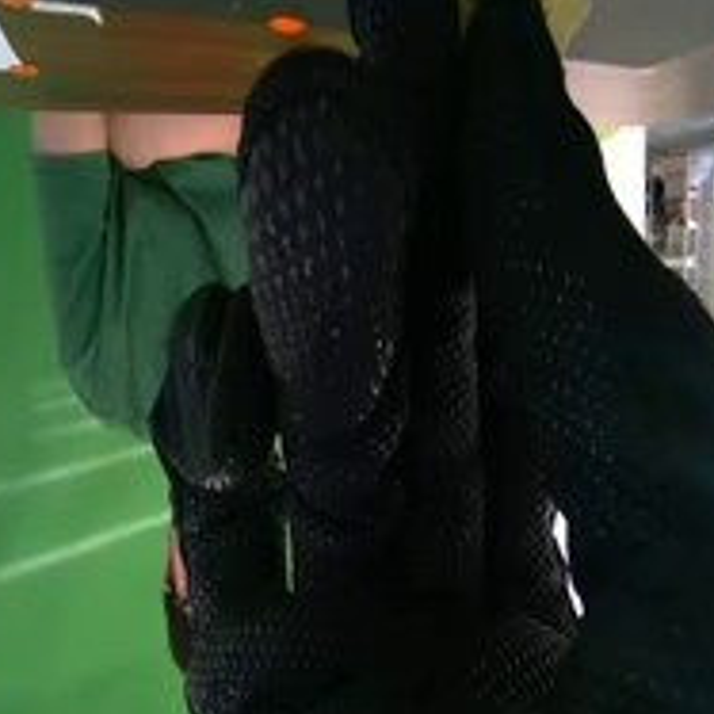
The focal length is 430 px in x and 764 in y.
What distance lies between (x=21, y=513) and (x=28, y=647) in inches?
7.85

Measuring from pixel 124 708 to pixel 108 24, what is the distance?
1333 mm

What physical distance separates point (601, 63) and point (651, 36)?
4.1cm

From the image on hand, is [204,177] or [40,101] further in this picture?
[204,177]

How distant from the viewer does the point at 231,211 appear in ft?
2.359

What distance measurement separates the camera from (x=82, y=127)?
626 mm

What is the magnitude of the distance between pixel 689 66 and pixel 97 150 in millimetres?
716

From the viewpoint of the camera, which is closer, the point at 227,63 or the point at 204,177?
the point at 227,63

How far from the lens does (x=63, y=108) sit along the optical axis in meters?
0.304

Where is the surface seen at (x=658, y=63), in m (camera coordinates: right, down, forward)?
(0.246, -0.135, 0.337)

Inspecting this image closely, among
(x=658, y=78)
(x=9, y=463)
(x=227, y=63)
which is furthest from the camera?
(x=9, y=463)

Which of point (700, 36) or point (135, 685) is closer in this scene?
point (700, 36)

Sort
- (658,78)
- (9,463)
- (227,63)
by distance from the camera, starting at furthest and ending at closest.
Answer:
(9,463) > (658,78) > (227,63)

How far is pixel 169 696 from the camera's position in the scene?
1.300m

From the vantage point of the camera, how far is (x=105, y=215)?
65.4 cm

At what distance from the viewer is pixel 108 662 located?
1.220 meters

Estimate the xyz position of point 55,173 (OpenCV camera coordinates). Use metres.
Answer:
(-0.426, -0.146, 0.628)

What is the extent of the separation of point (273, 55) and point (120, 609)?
1240 mm

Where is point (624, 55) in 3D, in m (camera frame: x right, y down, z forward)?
(0.208, -0.132, 0.323)

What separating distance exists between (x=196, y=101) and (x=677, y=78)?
41.3 cm

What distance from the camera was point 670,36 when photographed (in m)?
0.296

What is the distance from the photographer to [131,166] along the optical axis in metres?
0.670

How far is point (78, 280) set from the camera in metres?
0.653
